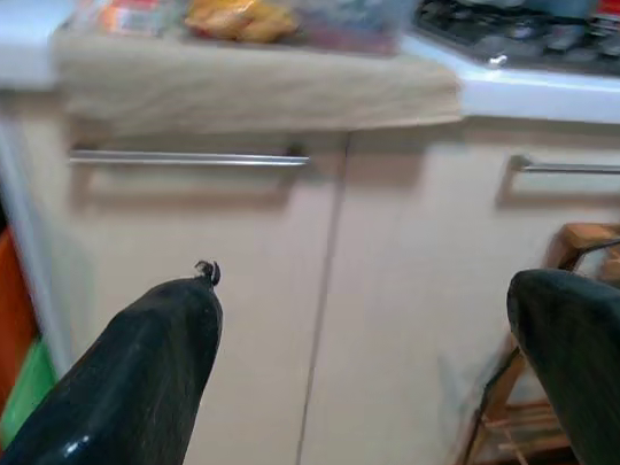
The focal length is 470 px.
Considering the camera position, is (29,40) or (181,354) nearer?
(181,354)

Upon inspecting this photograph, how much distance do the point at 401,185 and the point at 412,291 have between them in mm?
151

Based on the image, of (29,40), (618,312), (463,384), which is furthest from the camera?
(463,384)

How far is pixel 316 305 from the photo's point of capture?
0.55 m

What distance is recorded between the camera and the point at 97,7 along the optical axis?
1.190ft

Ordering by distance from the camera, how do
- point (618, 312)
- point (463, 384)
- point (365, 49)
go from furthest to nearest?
point (463, 384) → point (365, 49) → point (618, 312)

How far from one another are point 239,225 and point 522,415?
1.826 ft

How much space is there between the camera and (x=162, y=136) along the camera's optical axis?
39.2cm

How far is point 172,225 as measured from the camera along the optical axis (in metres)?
0.45

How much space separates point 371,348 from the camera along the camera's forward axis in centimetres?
61.0

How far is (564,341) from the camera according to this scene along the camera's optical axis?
7.9cm

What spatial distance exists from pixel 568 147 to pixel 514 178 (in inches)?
2.59

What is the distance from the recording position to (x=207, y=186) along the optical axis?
438 millimetres

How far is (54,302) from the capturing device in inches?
18.68

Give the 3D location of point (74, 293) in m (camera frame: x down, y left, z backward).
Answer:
(0.060, 0.234, -0.473)

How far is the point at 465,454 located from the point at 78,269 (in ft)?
2.25

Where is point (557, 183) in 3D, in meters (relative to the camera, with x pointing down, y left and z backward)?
(-0.056, -0.281, -0.517)

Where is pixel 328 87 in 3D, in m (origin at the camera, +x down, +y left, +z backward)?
(-0.119, -0.016, -0.385)

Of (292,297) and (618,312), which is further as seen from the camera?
(292,297)

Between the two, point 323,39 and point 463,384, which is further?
point 463,384

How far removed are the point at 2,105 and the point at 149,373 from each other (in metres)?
0.38

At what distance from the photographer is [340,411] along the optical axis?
26.65 inches

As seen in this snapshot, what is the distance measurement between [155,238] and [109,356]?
0.41 metres
